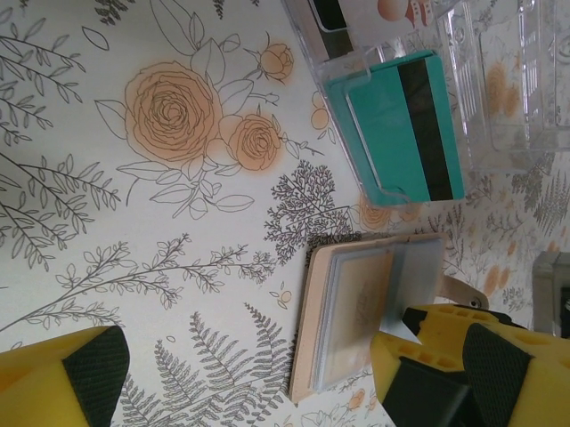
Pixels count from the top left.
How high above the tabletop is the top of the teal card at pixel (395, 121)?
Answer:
5.2 centimeters.
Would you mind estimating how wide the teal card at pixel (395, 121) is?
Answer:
5.7 centimeters.
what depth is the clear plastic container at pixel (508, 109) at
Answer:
33.4 centimeters.
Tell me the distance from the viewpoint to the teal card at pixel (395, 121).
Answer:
18.0 centimeters.
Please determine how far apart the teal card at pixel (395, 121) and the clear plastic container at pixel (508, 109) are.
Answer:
22.8 centimeters.
